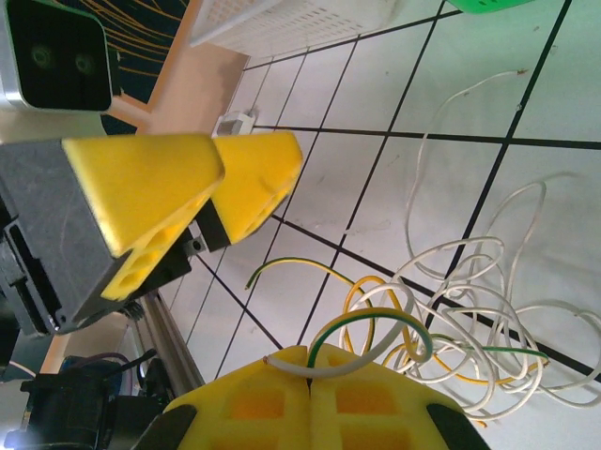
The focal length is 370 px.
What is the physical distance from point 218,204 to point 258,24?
0.275m

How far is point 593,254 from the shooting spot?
166 millimetres

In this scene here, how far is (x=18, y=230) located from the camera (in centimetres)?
12.4

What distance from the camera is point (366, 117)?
32.4 centimetres

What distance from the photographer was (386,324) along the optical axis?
9.54 inches

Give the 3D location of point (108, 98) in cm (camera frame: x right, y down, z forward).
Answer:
(-9.1, -6.2, 17.5)

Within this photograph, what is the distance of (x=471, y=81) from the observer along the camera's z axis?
0.811 ft

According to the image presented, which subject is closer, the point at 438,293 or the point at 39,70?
the point at 39,70

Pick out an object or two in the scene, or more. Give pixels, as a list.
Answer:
- green-and-yellow cable [377,313]

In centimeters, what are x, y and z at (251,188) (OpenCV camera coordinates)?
(-2.3, -1.9, 17.3)

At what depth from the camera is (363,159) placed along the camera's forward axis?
31.1 cm

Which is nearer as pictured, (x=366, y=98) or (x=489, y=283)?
(x=489, y=283)

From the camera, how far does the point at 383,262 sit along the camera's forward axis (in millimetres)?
261

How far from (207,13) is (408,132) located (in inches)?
15.78

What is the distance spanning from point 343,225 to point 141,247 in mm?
220

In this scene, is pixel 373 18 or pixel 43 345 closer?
pixel 373 18

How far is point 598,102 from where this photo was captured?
183 millimetres

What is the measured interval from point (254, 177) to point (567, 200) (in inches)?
6.00
